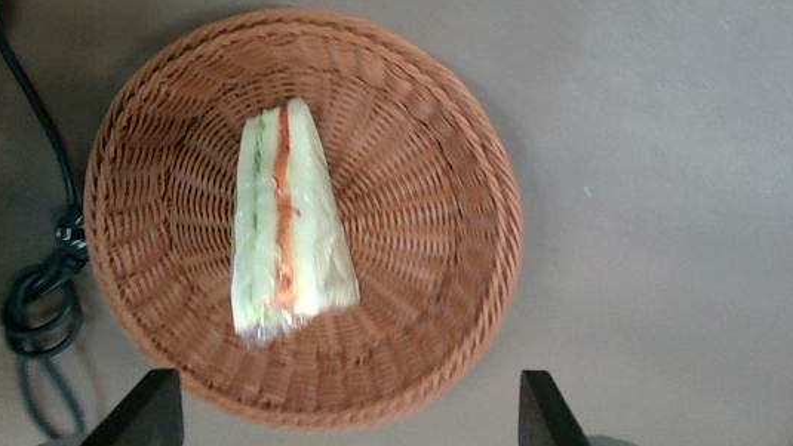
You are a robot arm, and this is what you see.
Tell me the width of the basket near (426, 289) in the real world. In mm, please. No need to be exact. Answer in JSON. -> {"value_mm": 289}
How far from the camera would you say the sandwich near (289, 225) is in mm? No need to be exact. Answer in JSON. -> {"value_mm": 333}
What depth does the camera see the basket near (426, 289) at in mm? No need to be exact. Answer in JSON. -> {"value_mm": 424}
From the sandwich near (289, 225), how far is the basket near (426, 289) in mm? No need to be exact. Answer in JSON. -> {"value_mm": 133}
